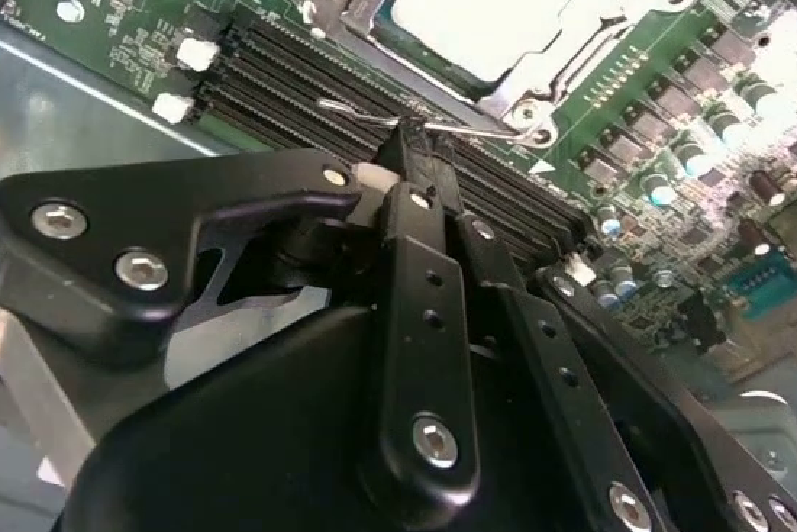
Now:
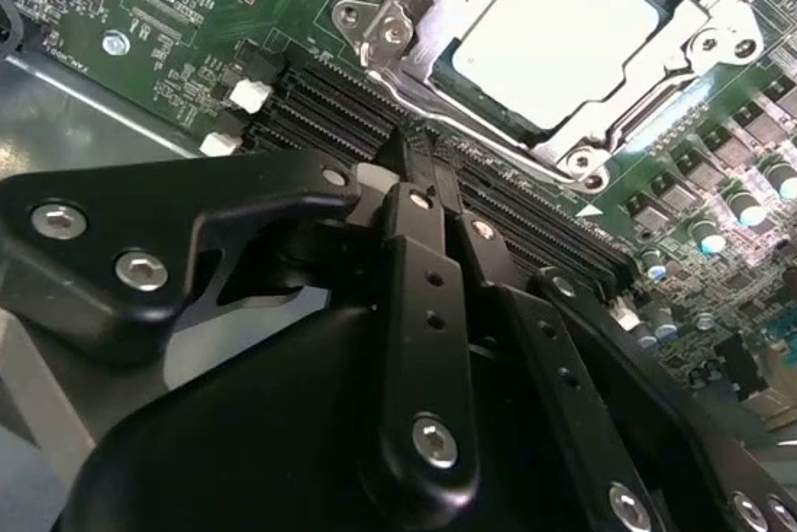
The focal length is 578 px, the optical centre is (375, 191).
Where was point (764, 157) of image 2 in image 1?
[707, 106]
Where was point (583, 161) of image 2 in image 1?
[528, 114]
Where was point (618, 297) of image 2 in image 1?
[573, 253]
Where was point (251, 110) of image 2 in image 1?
[199, 69]
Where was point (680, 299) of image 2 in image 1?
[639, 256]
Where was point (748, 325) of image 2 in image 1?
[709, 282]
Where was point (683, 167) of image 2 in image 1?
[628, 118]
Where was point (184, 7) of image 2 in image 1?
out of view
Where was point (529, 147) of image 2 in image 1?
[474, 101]
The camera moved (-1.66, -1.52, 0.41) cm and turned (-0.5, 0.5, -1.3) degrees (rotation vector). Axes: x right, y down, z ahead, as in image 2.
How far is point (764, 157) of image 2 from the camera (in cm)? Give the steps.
In image 1: (707, 106)
Lens distortion: small
Corrected for the turn = (707, 106) rotated by (0.5, -0.5, 1.3) degrees = (703, 109)
Shift in x = 703 − 764 = -61 px
Pixels from centre = 703 − 375 = 328 px
Depth = (focal length × move right − pixels from centre × move ahead) ÷ shift = (578 × (-1.66) − 328 × 0.41) ÷ (-61) = (-959.48 − 134.48) ÷ (-61) = -1093.96 ÷ (-61) = 17.9 cm
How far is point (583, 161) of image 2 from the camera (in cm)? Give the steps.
In image 1: (528, 114)
Lens distortion: small
Corrected for the turn = (528, 114) rotated by (0.5, -0.5, 1.3) degrees = (525, 112)
Shift in x = 525 − 583 = -58 px
Pixels from centre = 525 − 375 = 150 px
Depth = (focal length × move right − pixels from centre × move ahead) ÷ shift = (578 × (-1.66) − 150 × 0.41) ÷ (-58) = (-959.48 − 61.5) ÷ (-58) = -1020.98 ÷ (-58) = 17.6 cm
